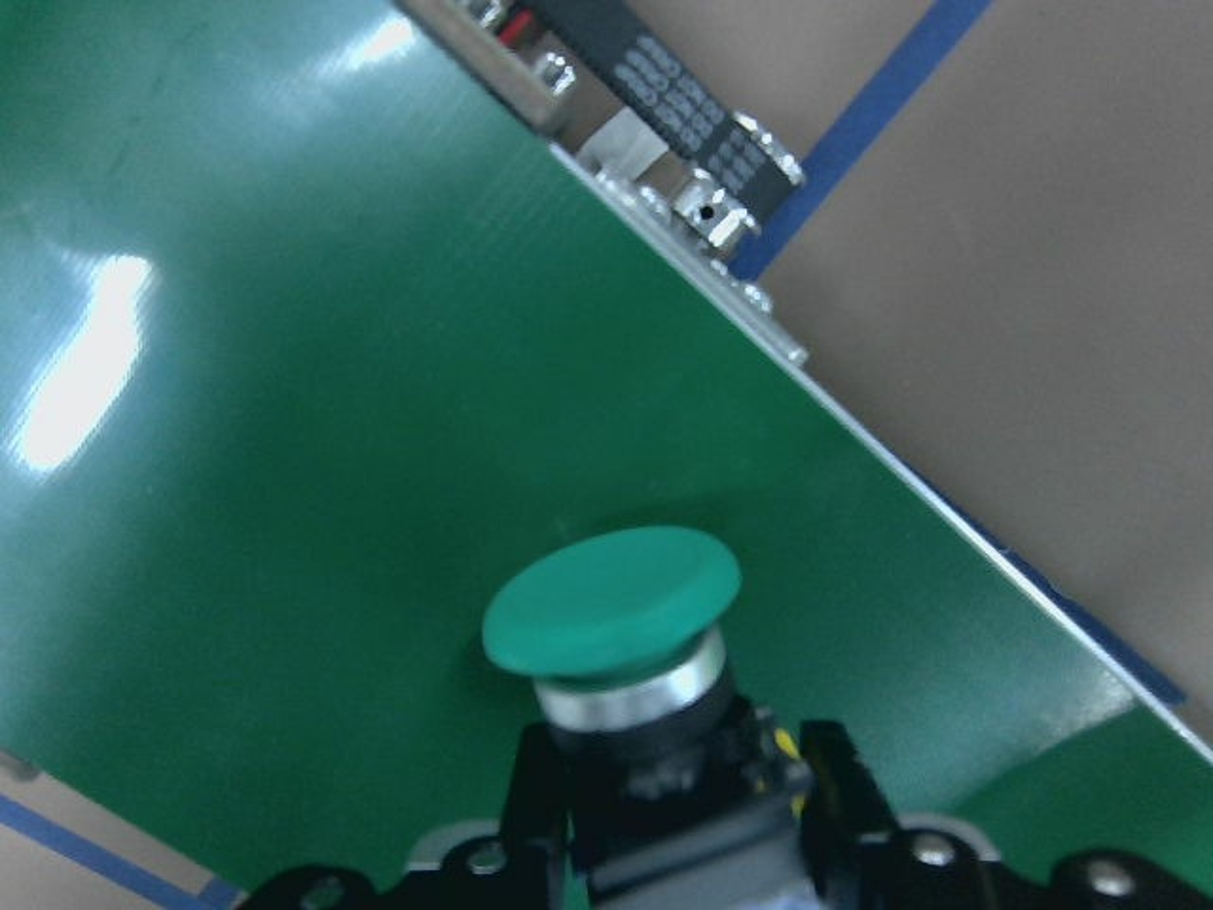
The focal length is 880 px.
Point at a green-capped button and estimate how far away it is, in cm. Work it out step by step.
Position in the image: (616, 601)
Opposite edges: (488, 651), (735, 559)
Size in the image = sqrt((735 - 488)^2 + (651 - 559)^2) = 264 px
Real size ≈ 4.3 cm
Distance from the camera = focal length * real size / size in the image = 880 * 4.3 / 264 = 14.3 cm
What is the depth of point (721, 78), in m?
0.20
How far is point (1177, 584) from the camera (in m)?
0.25
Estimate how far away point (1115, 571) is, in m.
0.25
